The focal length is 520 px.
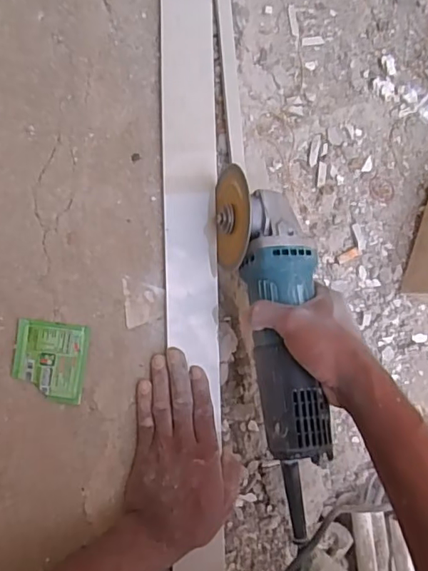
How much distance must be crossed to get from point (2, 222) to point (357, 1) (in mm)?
496

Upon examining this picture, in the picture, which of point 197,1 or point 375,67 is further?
point 375,67

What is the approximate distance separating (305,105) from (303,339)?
0.31 metres

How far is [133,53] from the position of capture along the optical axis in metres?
0.53

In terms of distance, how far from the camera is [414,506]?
37.2 cm

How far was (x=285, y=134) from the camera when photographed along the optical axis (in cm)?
60.0

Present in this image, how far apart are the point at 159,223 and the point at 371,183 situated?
0.27 m

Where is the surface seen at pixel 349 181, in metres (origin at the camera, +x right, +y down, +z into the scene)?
(0.161, -0.124, 0.625)

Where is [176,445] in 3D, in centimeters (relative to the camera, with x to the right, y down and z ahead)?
(-3.5, 14.8, 48.2)

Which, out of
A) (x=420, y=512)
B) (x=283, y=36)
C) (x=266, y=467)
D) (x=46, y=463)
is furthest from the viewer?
(x=283, y=36)

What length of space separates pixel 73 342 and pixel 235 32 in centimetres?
39.2

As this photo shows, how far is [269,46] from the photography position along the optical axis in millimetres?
610

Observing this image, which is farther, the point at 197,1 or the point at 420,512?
the point at 197,1

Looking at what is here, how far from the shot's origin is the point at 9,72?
0.52 m

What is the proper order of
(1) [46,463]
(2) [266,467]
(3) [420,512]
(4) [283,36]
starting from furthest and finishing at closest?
(4) [283,36] > (2) [266,467] > (1) [46,463] > (3) [420,512]

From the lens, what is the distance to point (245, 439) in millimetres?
560

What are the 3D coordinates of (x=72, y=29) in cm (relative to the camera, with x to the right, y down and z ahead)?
(-14.5, -26.2, 52.6)

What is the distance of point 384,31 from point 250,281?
38.8 centimetres

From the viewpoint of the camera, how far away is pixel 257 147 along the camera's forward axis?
597 millimetres

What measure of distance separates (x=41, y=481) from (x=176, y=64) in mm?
435

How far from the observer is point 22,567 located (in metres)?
0.50

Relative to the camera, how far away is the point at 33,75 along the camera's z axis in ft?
1.71

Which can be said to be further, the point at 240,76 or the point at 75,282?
the point at 240,76
